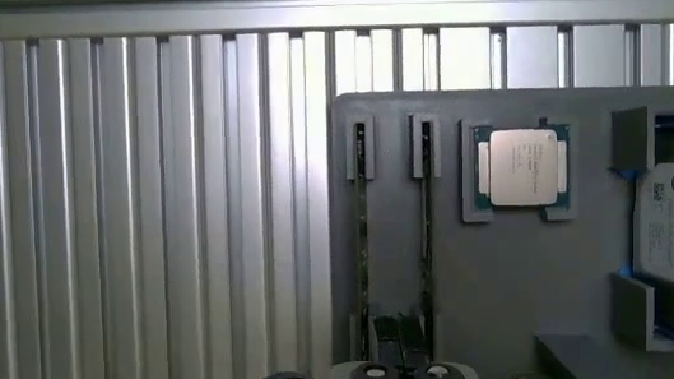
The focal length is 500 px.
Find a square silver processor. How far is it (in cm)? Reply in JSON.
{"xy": [524, 155], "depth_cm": 27.5}
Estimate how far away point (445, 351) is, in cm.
29.3
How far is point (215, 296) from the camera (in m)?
0.299
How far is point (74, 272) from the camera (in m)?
0.300
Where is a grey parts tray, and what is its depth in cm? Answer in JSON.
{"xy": [517, 273], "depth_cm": 29.0}
